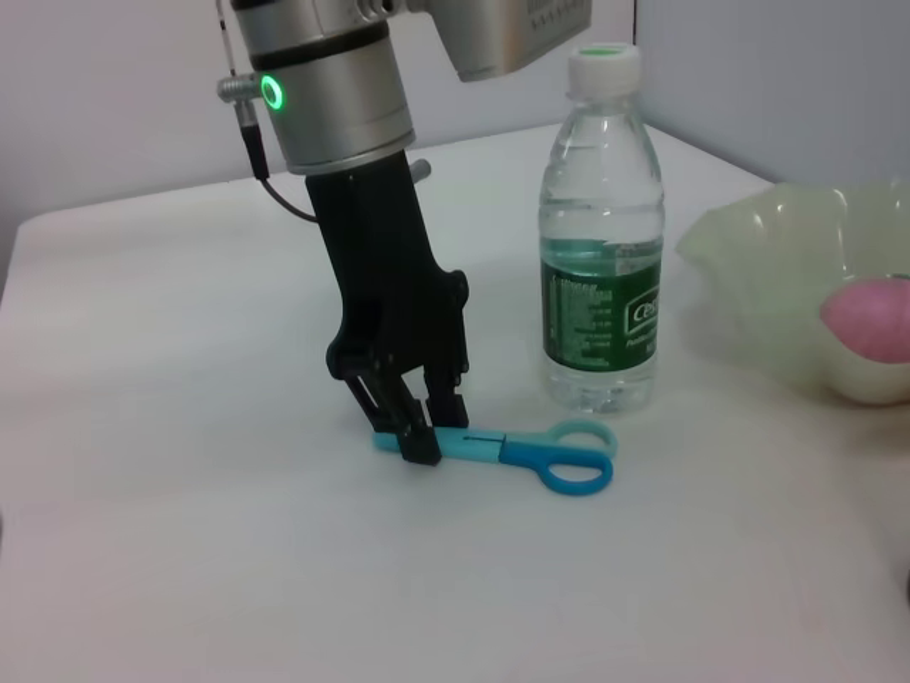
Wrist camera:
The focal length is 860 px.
Give the pixel coordinates of the bottle. (600,242)
Find a peach and give the pixel. (870,318)
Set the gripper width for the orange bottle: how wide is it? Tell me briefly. There isn't an orange bottle in this view.
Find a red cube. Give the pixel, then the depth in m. This photo doesn't show any red cube.
